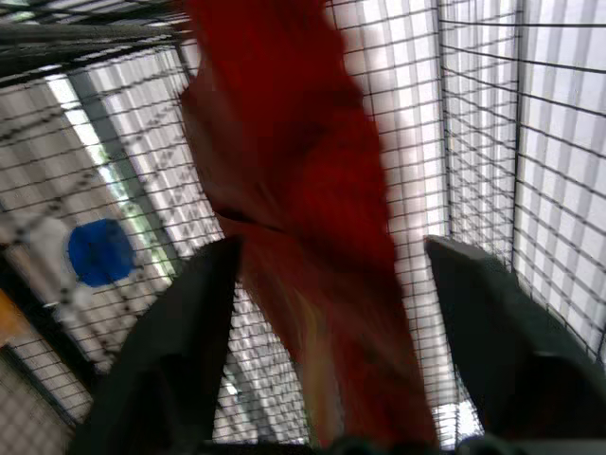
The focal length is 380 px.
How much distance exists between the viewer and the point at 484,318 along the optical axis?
79 mm

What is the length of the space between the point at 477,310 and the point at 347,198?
3.8cm

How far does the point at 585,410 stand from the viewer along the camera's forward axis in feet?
0.198

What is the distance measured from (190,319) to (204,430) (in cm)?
2.3

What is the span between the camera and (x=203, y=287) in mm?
78

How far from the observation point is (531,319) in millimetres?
69

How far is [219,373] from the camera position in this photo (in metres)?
0.082

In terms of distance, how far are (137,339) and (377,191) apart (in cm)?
5.5

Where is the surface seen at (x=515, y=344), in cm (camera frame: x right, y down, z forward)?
(4.0, 2.2, 6.9)

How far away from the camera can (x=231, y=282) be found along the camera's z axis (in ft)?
0.314

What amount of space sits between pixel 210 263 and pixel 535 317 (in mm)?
67

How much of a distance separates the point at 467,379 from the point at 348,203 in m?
0.050

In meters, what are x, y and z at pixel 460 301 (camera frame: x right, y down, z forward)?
(0.038, 0.017, 0.088)

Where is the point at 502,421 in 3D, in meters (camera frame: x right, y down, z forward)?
(0.040, 0.039, 0.075)

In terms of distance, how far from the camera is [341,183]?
0.266 feet

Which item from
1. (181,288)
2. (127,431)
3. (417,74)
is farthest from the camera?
(417,74)

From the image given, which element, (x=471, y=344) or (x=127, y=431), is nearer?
(x=127, y=431)

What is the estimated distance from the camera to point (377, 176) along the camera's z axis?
7.9 centimetres

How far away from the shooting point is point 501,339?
74mm

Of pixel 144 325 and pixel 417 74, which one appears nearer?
pixel 144 325

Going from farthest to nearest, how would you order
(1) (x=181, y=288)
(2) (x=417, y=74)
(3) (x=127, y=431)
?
(2) (x=417, y=74) > (1) (x=181, y=288) > (3) (x=127, y=431)
